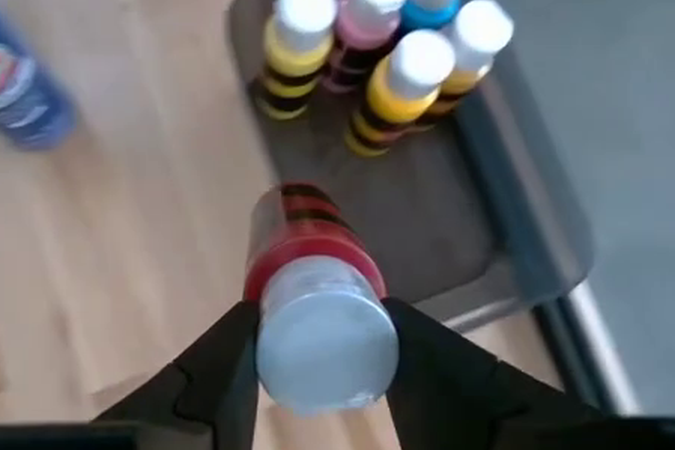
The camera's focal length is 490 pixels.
Prompt: With respect to the image's vertical axis, is the grey tray seen at <457, 247> displaced down or up from the yellow bottle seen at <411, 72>?
Response: Down

Prompt: Is the 3 inches finger gap wide enough to fit the yellow bottle?
Response: Yep

Prompt: Which direction must the grey tray seen at <457, 247> be moved, horizontally, to be centred in the photograph?
Response: Left

